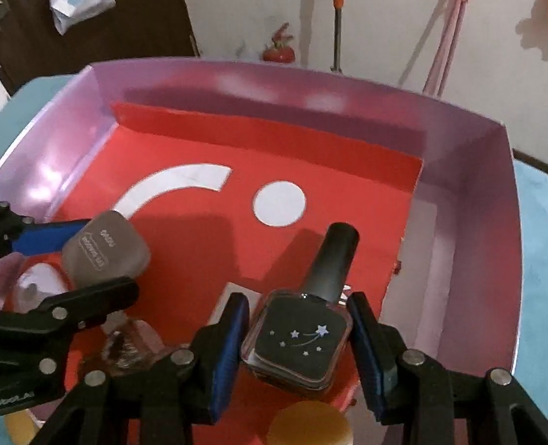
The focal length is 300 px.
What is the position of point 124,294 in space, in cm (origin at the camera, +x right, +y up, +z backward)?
(-7.7, -3.6, -13.8)

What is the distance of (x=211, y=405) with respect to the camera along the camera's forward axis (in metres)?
0.07

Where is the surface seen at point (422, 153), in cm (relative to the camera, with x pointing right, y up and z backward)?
(8.8, 4.2, -16.3)

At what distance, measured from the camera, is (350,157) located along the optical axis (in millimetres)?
176

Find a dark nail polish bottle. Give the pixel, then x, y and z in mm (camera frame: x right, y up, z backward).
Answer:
(300, 338), at (9, -40, -100)

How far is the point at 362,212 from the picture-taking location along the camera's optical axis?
0.17 meters

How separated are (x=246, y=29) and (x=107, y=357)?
1.29m

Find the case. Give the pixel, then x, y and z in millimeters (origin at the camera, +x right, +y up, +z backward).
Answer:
(105, 254), at (-91, -17, -145)

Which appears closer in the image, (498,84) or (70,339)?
(70,339)

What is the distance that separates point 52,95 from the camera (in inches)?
13.23

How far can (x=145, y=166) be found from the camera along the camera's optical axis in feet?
0.72

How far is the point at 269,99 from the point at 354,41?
102.1 centimetres

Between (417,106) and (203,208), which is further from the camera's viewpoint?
(203,208)

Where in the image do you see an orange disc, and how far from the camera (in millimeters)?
[310,431], 107 millimeters

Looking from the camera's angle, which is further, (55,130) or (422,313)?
(55,130)

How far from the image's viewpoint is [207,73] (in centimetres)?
17.8

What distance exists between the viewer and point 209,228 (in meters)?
0.19

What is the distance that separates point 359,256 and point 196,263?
0.10 m

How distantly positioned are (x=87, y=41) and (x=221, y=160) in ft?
3.03

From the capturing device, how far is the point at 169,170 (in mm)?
213
